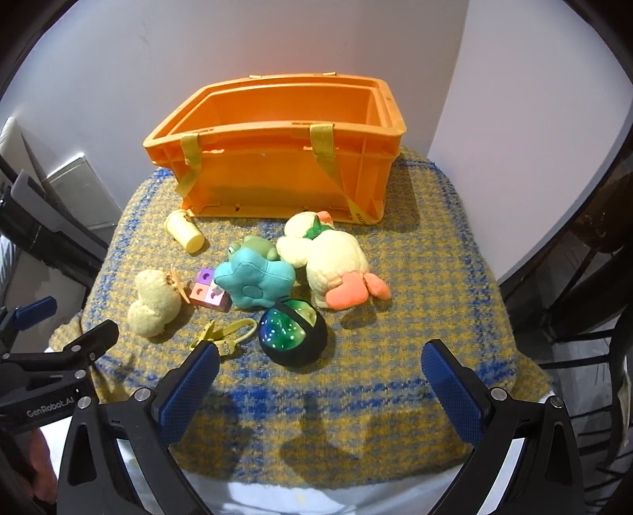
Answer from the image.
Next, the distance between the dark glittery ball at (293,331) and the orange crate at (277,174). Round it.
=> 7 in.
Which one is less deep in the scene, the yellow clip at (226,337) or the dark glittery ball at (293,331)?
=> The dark glittery ball.
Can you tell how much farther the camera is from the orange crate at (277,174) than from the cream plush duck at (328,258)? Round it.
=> 2 in.
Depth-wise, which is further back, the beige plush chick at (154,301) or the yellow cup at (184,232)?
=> The yellow cup.
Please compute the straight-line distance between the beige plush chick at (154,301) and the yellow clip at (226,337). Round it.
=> 3 in.
